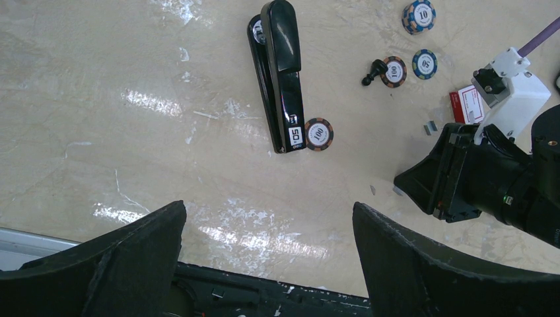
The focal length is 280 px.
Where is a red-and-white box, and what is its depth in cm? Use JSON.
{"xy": [467, 105], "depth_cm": 38.8}
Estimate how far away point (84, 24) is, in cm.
26.5
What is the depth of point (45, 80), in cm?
26.0
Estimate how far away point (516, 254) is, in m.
0.46
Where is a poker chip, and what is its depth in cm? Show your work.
Pixel: (319, 133)
Endpoints: (317, 117), (321, 150)
Size in pixels = sqrt((321 - 317)^2 + (150 - 117)^2) = 33 px
Physical size ≈ 3.9 cm
Depth = focal length * physical size / size in pixels = 280 * 3.9 / 33 = 33.1 cm
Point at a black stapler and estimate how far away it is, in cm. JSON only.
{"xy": [273, 34], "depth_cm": 25.2}
